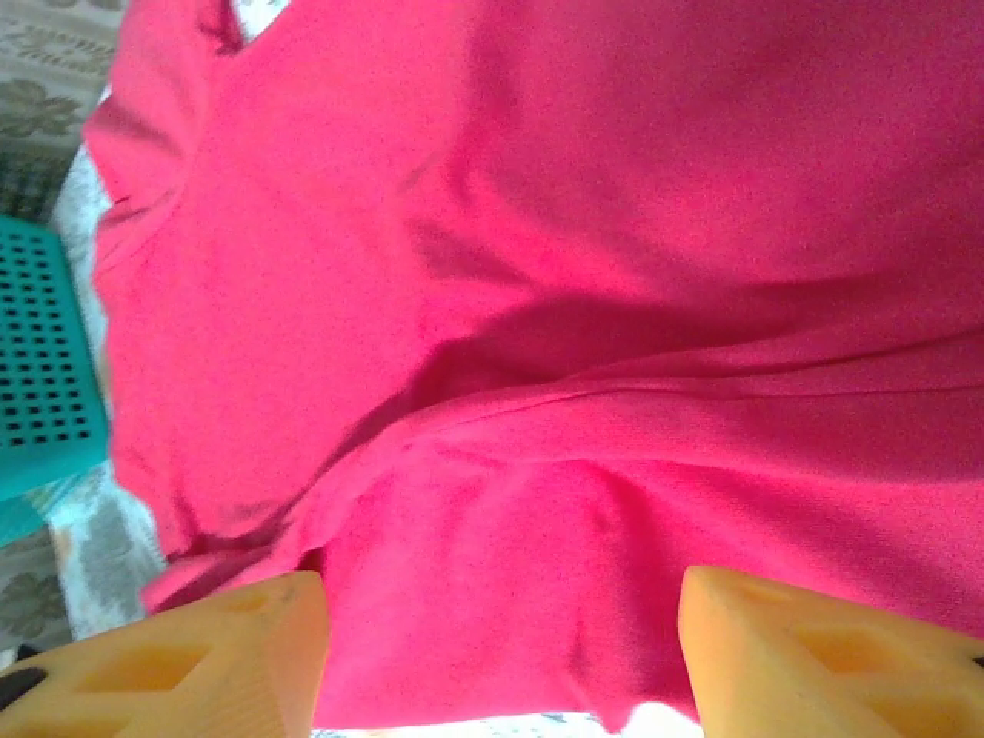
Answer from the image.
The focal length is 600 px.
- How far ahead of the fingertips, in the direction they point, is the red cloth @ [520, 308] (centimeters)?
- Roughly 10.4 centimeters ahead of the tips.
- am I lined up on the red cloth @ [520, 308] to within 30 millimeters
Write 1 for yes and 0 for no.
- 1
